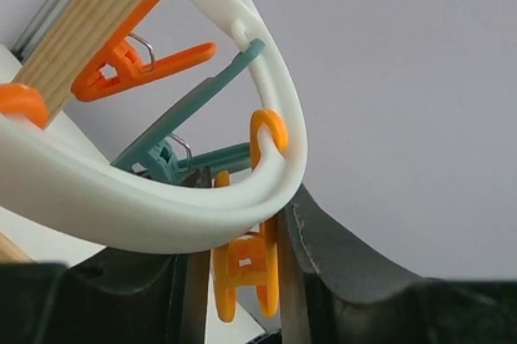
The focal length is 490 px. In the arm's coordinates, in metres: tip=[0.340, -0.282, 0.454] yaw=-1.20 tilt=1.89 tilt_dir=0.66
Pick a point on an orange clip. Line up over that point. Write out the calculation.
Orange clip: pixel (247, 273)
Going straight down, the gripper lands at: (242, 180)
Offset right in the picture ~ 0.010 m
Offset up in the picture ~ -0.024 m
Picture right, in the arm's axes = (cos(yaw), sin(yaw)) = (cos(-1.20), sin(-1.20)) = (0.362, -0.932)
Picture up, in the arm's axes = (-sin(yaw), cos(yaw)) = (0.932, 0.362)
Move = offset right * picture right + offset up * picture up = 0.010 * (0.362, -0.932) + (-0.024) * (0.932, 0.362) = (-0.019, -0.018) m
Goal = tip + move = (0.340, -0.282) + (-0.019, -0.018) = (0.321, -0.300) m
Distance to move = sqrt((-0.019)**2 + (-0.018)**2) = 0.026 m
Already lined up (within 0.02 m)? 0.026 >= 0.02, so no
